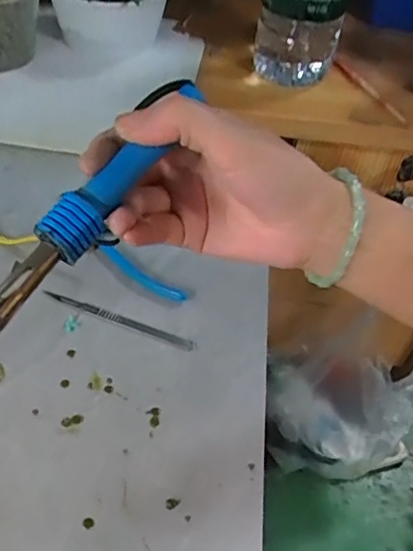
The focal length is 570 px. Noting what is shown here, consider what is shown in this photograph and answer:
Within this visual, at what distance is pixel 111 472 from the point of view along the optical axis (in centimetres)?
38.9

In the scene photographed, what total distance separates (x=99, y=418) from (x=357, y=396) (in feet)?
2.27

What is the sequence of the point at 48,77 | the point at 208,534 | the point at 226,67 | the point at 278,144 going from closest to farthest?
the point at 278,144 → the point at 208,534 → the point at 48,77 → the point at 226,67

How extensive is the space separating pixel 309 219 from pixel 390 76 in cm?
65.8

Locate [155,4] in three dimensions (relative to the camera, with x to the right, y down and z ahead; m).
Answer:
(-0.071, -0.363, 0.817)

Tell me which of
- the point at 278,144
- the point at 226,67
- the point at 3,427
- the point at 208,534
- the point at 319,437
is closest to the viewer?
the point at 278,144

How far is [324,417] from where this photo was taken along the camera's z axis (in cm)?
101.8

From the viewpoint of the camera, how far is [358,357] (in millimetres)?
976

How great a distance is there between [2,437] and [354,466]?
81.8 cm

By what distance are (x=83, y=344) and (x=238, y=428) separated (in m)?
0.15

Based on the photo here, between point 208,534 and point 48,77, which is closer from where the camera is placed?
point 208,534

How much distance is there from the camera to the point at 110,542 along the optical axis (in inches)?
13.89

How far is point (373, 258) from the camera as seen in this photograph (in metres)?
0.35

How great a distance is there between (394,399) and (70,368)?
2.442 ft

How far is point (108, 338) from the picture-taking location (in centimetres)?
47.4

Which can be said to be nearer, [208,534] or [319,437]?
[208,534]

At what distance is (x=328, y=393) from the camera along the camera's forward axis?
3.320 feet

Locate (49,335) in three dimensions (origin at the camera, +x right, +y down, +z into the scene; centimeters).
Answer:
(-13.3, 5.1, 47.1)

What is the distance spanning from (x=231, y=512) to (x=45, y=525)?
0.13m

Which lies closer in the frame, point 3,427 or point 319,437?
point 3,427

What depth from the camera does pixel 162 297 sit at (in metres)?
0.51

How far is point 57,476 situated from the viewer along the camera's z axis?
38.1 cm

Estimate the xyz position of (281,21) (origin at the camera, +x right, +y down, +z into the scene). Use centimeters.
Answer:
(9.8, -33.2, 80.5)
